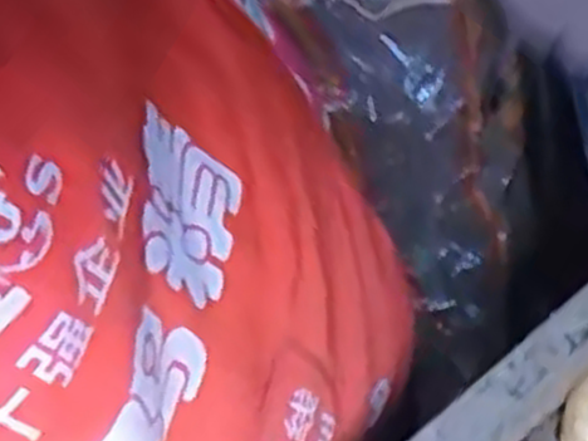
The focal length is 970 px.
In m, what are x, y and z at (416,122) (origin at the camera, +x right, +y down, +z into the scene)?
(0.103, -0.082, 0.825)

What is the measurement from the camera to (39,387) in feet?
1.00

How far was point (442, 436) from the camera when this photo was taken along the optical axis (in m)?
0.47

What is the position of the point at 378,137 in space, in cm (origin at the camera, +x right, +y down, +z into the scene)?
(7.5, -7.2, 85.7)

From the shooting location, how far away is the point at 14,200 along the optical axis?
288mm

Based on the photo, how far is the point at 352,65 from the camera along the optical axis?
825 mm

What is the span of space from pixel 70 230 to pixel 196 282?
104mm

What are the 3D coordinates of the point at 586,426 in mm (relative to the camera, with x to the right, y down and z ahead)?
(145, 103, 464)

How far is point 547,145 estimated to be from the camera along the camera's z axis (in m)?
1.11

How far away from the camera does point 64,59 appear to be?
1.017 feet

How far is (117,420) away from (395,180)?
582mm

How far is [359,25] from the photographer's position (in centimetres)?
79.6

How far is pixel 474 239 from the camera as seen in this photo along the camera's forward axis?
0.99 metres

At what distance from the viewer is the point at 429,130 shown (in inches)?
32.26

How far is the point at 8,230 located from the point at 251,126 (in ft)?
0.65
